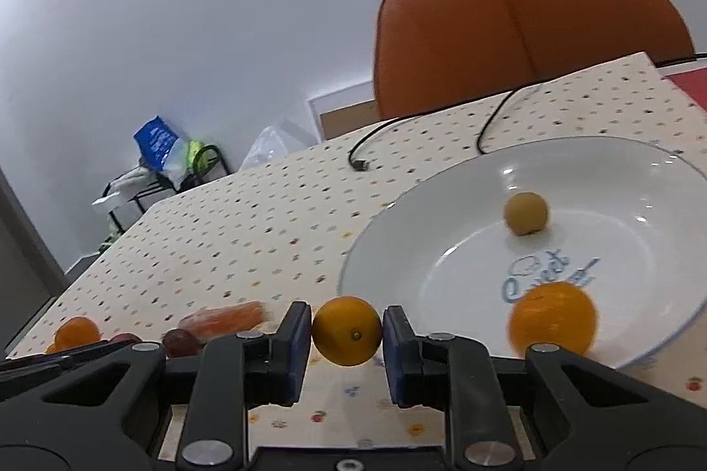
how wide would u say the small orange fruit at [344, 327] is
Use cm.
2.0
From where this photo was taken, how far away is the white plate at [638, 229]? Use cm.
23.8
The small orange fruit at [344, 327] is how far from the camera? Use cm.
13.2
